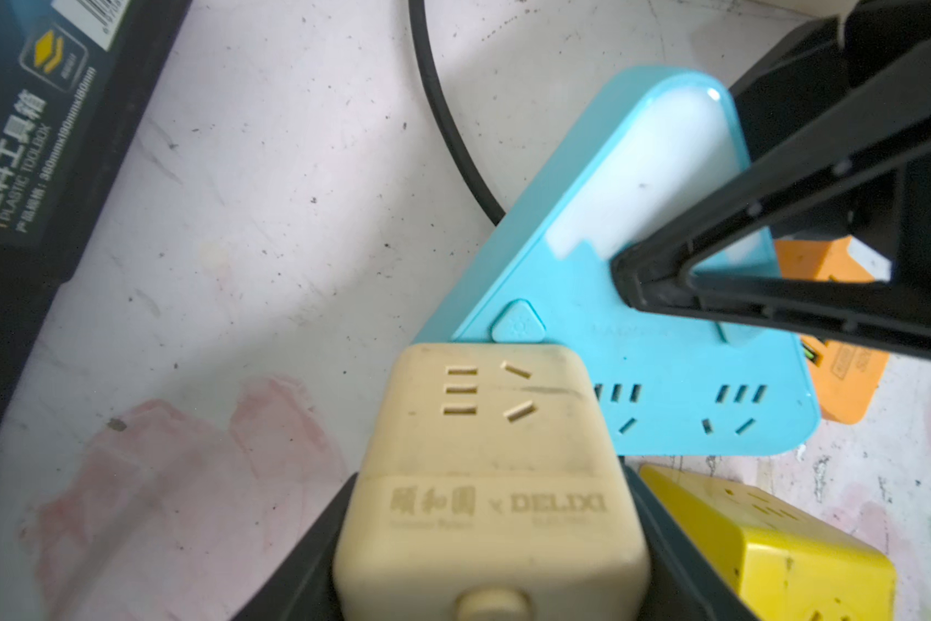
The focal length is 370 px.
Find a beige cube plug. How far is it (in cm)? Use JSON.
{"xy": [491, 528], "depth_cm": 6.4}
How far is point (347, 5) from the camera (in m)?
0.170
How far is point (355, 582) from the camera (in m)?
0.061
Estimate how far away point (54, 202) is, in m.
0.123
